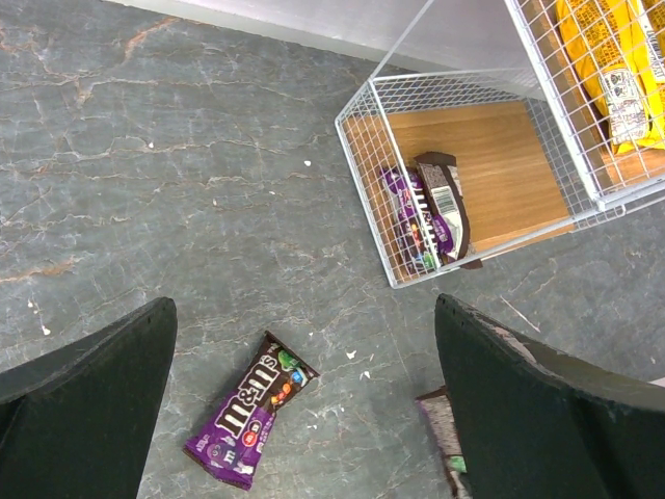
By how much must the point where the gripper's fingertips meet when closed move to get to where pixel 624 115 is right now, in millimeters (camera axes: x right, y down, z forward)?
(177, -96, 115)

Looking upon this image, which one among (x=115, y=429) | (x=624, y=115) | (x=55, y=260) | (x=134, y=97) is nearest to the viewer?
(x=115, y=429)

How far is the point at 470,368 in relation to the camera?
11.8cm

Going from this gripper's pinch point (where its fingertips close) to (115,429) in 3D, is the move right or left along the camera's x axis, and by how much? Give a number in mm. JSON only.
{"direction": "left", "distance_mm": 40}

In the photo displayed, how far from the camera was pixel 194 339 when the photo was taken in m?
0.39

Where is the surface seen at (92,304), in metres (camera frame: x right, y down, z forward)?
(-0.198, 0.045, 0.360)

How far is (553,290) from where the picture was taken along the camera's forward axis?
579 mm

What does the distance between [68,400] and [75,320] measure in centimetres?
31.6

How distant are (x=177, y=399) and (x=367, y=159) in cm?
30.7

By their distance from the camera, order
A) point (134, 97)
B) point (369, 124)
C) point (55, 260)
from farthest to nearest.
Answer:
point (369, 124) → point (134, 97) → point (55, 260)

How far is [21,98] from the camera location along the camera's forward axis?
1.233 feet

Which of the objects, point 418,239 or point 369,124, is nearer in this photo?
point 418,239

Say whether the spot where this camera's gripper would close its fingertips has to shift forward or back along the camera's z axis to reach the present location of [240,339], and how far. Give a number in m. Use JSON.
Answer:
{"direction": "forward", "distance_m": 0.254}

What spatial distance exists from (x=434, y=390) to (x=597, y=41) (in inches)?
13.39

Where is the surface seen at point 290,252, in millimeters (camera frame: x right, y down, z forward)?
(-42, 2, 444)

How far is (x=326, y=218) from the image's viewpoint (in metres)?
0.47

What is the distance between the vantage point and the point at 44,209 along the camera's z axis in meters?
0.36

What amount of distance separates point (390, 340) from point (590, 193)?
0.25 metres

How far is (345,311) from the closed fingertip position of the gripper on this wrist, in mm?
307

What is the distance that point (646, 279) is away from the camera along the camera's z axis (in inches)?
26.02

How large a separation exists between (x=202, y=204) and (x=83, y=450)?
35.2cm

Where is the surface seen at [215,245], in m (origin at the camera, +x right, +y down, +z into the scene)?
(-0.110, -0.003, 0.415)

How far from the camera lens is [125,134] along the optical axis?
40.6 centimetres

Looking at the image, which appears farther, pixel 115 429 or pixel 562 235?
pixel 562 235

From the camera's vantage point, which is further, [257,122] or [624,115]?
[257,122]

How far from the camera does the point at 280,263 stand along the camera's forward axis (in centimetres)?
43.6

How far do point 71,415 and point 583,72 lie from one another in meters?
0.31
